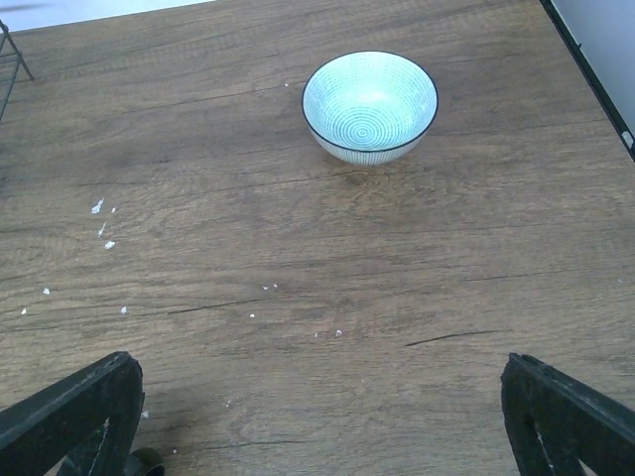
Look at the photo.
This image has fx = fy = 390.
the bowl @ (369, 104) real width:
11.0 centimetres
